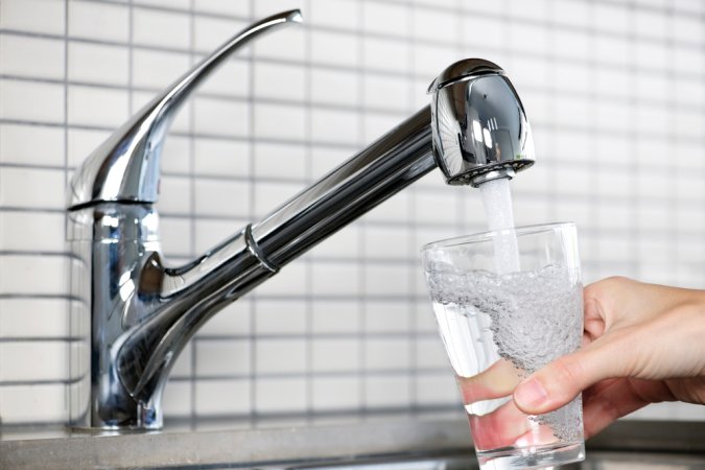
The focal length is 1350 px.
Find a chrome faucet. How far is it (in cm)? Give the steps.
Pixel: (192, 292)
Opposite edges: (73, 318), (509, 83)
Size in pixels = sqrt((509 - 73)**2 + (318 - 83)**2) = 495 px
Actual size ~ 27.2 cm
Depth = focal length * actual size / size in pixels = 1350 * 27.2 / 495 = 74.2 cm
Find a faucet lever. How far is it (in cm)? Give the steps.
Pixel: (149, 133)
Opposite edges: (76, 208), (294, 9)
Size in pixels = sqrt((294 - 76)**2 + (208 - 9)**2) = 295 px
Actual size ~ 16.3 cm
Depth = focal length * actual size / size in pixels = 1350 * 16.3 / 295 = 74.6 cm
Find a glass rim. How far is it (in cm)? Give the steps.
Pixel: (494, 234)
Opposite edges: (421, 247), (574, 222)
Size in pixels = sqrt((574 - 421)**2 + (247 - 222)**2) = 155 px
Actual size ~ 7.0 cm
Depth = focal length * actual size / size in pixels = 1350 * 7.0 / 155 = 61.0 cm
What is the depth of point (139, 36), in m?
0.85
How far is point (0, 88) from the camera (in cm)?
80.7
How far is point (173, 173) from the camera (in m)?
0.86
